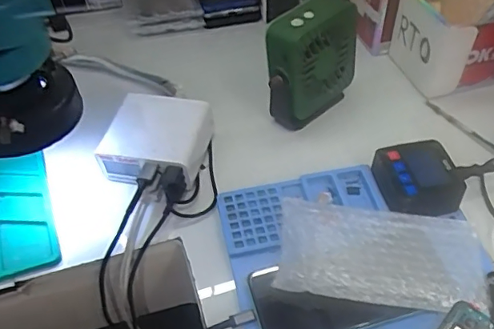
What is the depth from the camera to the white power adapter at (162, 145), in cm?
47.1
